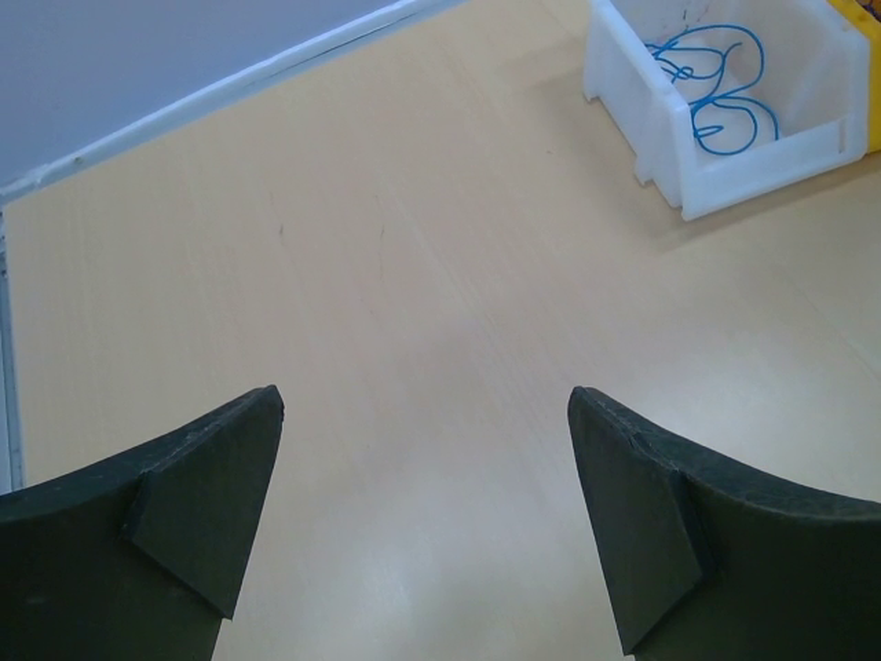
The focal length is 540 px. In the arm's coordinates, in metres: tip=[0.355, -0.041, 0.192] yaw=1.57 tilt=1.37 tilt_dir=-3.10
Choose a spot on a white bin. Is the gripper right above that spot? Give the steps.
White bin: pixel (815, 83)
Spot straight below the gripper: (485, 506)
Error right in the image ~ 0.229 m
Error up in the image ~ 0.251 m
Image right, in the arm's axes = (cos(yaw), sin(yaw)) = (cos(1.57), sin(1.57)) = (0.001, 1.000)
Image up, in the arm's axes = (-sin(yaw), cos(yaw)) = (-1.000, 0.001)
Move = error right * image right + error up * image up = 0.229 * (0.001, 1.000) + 0.251 * (-1.000, 0.001) = (-0.251, 0.229) m
Goal = tip + move = (0.355, -0.041) + (-0.251, 0.229) = (0.104, 0.188) m
Length of the move = sqrt((-0.251)**2 + 0.229**2) = 0.340 m
Lined up (within 0.02 m)? 0.340 >= 0.02, so no
